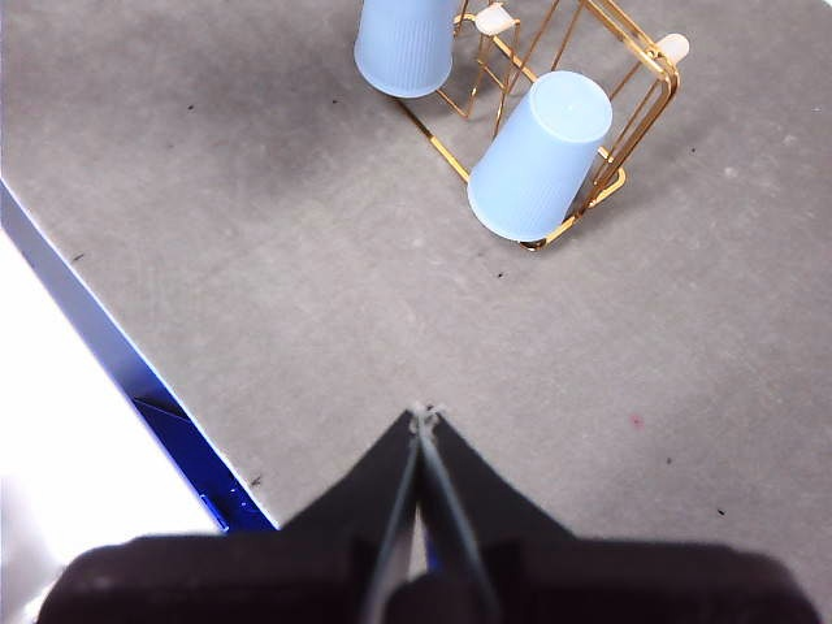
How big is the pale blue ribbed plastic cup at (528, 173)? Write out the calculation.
True size ≈ 12.3 cm
Edge pixels: (498, 233), (581, 74)
Size in the image = √((581 - 498)² + (233 - 74)²) = 179 px
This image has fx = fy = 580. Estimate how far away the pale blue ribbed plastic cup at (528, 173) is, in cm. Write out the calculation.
Distance = focal length · true size / size in the image = 580 · 12.3 / 179 = 39.9 cm
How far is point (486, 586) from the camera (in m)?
0.071
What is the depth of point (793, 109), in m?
0.594
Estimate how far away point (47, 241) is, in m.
0.444
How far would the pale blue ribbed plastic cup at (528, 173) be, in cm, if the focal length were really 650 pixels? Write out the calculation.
Distance = focal length · true size / size in the image = 650 · 12.3 / 179 = 44.7 cm
